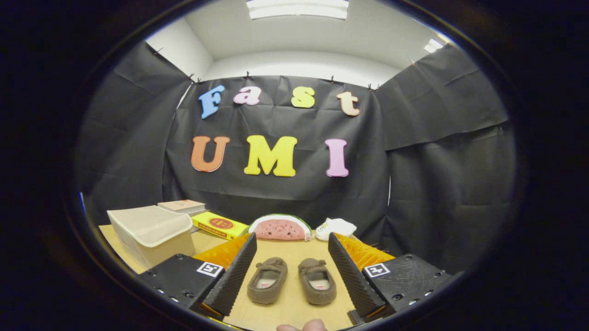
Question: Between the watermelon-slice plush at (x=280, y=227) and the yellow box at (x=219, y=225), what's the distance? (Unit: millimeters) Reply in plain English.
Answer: Around 296 mm.

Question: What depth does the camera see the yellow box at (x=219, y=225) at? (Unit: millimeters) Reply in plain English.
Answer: Around 576 mm.

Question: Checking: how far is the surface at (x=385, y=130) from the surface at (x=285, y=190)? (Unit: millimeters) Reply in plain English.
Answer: roughly 950 mm

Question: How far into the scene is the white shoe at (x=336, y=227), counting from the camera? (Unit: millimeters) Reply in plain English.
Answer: Roughly 624 mm.

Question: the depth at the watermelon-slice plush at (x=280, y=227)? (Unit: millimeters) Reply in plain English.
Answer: About 631 mm from the camera.

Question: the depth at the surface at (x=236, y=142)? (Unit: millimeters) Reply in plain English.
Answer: It's 1014 mm away.

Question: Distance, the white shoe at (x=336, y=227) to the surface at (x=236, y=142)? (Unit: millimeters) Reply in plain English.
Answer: About 917 mm, straight-line.

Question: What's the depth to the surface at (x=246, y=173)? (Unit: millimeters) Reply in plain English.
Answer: Estimated at 982 mm.

